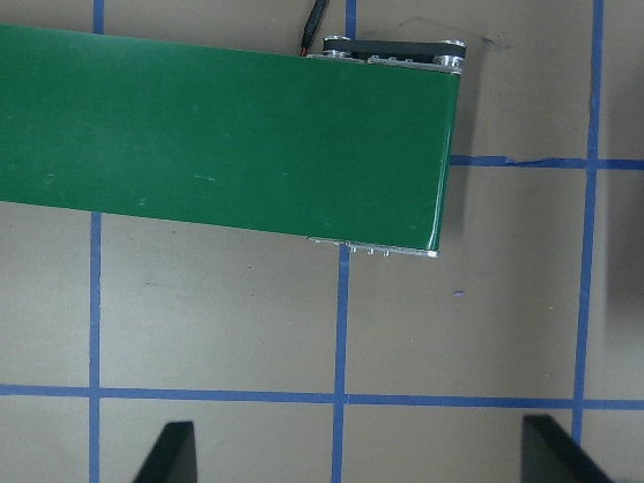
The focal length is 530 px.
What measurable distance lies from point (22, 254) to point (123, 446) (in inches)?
8.56

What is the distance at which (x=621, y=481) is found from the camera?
55.1 cm

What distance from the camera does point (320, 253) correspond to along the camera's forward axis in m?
0.53

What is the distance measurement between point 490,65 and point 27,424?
1.918ft

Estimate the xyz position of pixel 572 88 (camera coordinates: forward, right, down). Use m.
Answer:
(0.517, 0.244, -0.149)

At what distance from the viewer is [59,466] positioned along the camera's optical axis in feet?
1.79

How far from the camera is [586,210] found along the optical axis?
527 millimetres

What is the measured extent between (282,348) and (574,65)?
39.9 cm

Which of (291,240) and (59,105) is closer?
(59,105)

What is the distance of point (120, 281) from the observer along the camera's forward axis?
0.53 m

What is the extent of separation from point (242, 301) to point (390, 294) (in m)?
0.15

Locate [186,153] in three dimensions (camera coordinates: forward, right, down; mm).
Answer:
(449, -114, -75)

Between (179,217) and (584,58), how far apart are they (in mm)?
412

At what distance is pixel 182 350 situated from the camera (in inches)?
21.11

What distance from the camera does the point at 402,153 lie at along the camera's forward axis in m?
0.45

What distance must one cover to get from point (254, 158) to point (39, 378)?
320 millimetres

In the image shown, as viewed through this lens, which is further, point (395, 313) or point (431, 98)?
point (395, 313)

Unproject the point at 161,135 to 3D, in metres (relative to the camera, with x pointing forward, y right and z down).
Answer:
(0.448, -0.136, -0.089)

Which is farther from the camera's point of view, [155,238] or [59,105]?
[155,238]

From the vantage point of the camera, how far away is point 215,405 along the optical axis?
21.31 inches

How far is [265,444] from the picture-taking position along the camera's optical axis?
0.55 metres
